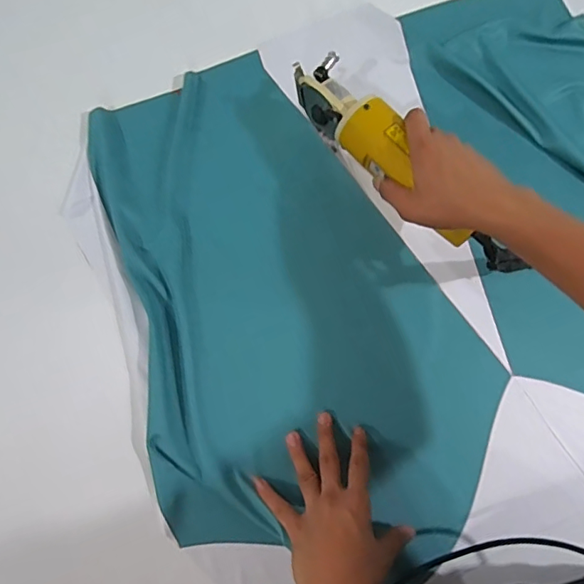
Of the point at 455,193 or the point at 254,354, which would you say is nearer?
the point at 455,193

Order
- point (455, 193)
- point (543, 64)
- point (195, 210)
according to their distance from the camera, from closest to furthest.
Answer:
point (455, 193)
point (195, 210)
point (543, 64)

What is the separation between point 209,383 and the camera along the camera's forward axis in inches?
20.62

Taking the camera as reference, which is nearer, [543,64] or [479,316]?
[479,316]

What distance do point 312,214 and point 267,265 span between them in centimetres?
7.8

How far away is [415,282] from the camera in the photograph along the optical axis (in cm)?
56.4

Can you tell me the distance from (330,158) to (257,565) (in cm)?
43.4

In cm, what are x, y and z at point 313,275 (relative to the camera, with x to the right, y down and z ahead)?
(2.4, -1.8, 56.1)

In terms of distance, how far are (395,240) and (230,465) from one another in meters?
0.300

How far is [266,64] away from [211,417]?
0.425 meters

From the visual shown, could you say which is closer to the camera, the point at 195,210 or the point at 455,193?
the point at 455,193

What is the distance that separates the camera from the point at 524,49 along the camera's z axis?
0.621 meters

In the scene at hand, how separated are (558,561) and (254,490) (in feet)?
0.994

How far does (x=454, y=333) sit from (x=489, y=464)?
142 millimetres

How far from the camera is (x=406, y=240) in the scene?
22.44 inches

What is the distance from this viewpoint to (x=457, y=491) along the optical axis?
52.7cm

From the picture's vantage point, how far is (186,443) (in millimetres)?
509

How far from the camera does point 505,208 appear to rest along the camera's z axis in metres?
0.416

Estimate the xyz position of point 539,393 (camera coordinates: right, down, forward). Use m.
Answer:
(0.266, 0.109, 0.547)

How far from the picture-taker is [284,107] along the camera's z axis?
1.934 feet

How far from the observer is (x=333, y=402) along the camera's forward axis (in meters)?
0.535

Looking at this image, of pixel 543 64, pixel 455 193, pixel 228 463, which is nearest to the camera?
pixel 455 193

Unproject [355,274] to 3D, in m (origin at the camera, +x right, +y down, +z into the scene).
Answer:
(0.070, -0.019, 0.565)
